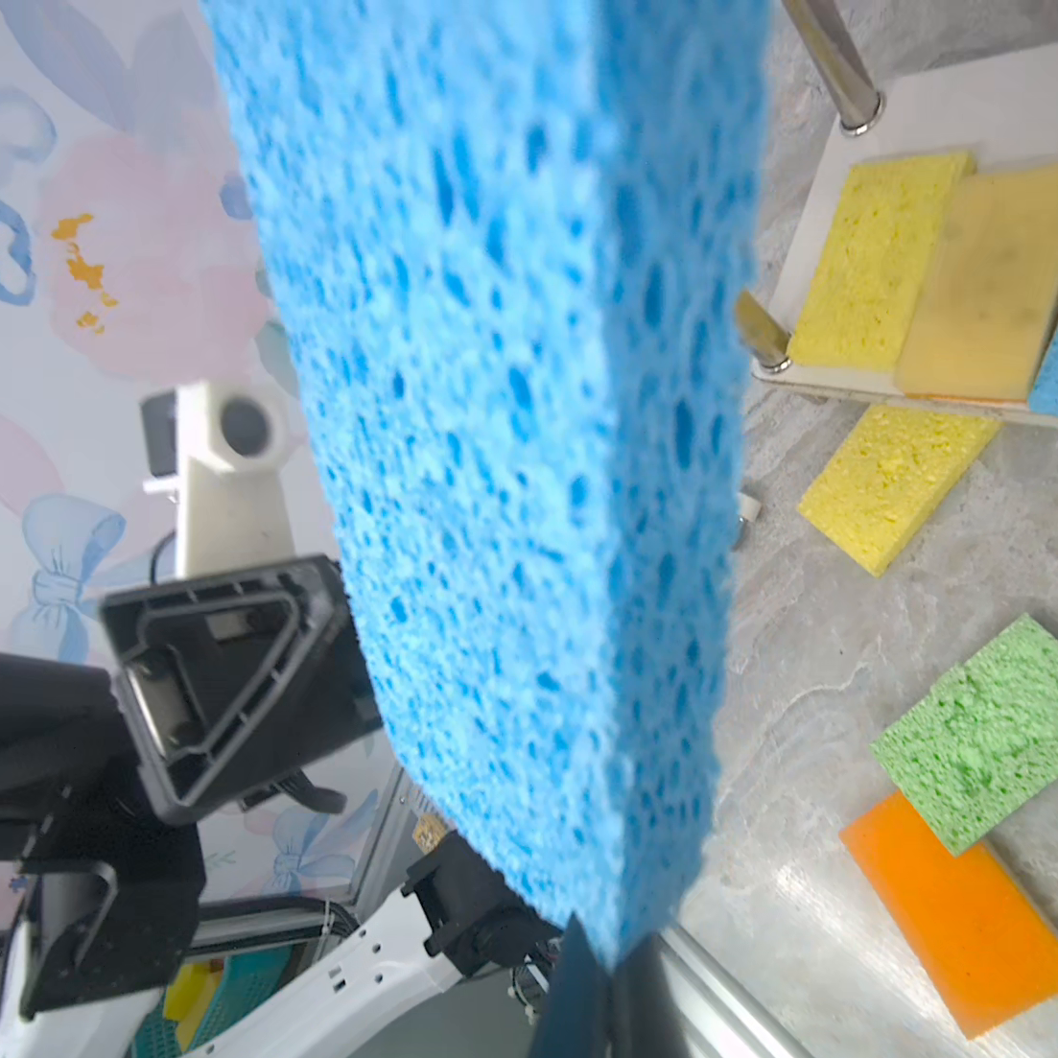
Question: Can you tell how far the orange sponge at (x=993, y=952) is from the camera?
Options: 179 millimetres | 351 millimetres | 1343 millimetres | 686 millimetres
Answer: 351 millimetres

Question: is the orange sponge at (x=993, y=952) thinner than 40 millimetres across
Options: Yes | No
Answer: No

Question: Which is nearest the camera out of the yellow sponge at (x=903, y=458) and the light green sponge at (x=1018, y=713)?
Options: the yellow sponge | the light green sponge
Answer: the light green sponge

